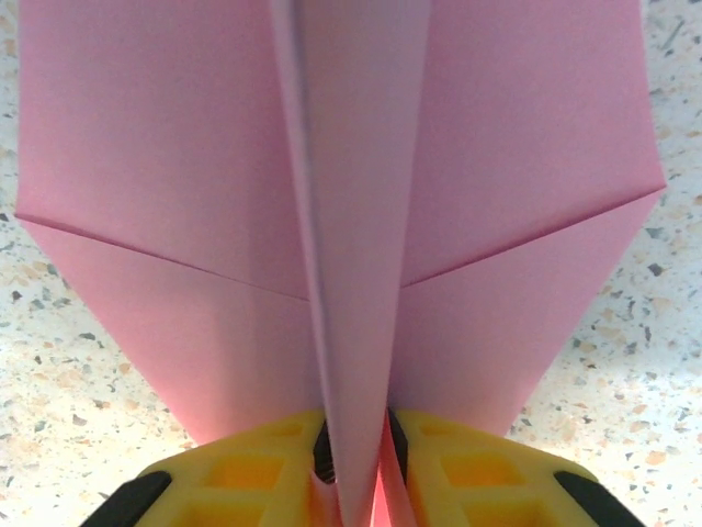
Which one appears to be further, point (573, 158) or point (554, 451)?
point (554, 451)

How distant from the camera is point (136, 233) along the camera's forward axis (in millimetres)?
77

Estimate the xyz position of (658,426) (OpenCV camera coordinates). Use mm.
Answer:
(66, 34, 91)

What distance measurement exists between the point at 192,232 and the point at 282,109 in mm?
27

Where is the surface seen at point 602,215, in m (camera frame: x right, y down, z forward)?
(0.044, -0.009, 0.076)

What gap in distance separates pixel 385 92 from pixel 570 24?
1.19 inches

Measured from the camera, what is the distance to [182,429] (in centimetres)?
9.4

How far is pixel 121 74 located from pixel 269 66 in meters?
0.024

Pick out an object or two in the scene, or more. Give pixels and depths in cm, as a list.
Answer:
- wings (516, 165): 7.3 cm

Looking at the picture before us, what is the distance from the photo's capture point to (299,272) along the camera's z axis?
0.079m

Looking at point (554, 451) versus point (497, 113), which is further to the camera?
point (554, 451)

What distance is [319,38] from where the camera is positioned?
65mm

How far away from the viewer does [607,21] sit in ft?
0.215

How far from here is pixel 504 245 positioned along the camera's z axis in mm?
77

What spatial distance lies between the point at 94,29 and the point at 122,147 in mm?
18

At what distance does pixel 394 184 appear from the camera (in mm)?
73

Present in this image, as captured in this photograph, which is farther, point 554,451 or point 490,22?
point 554,451

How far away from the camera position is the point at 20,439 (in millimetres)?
95
